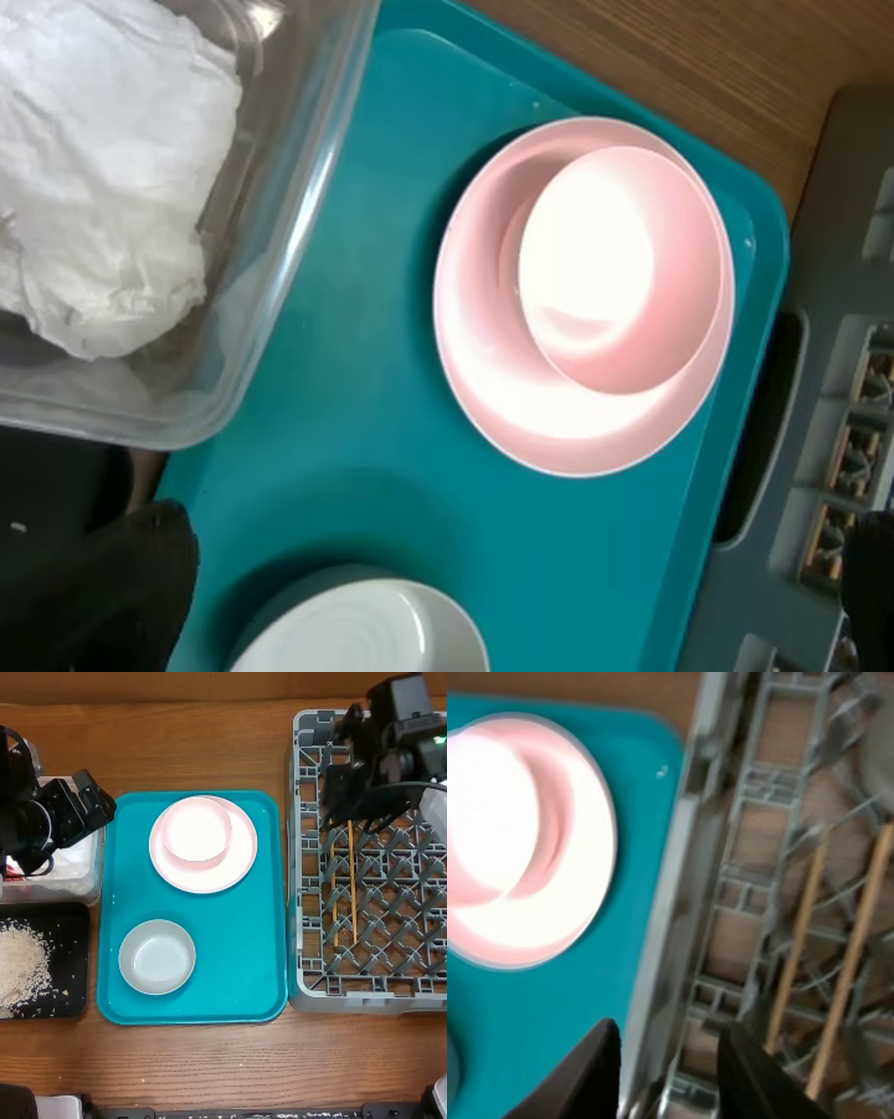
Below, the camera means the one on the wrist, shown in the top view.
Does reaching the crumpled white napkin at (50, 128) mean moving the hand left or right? Looks like left.
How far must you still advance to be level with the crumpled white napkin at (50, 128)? That'd be 16.2 cm.
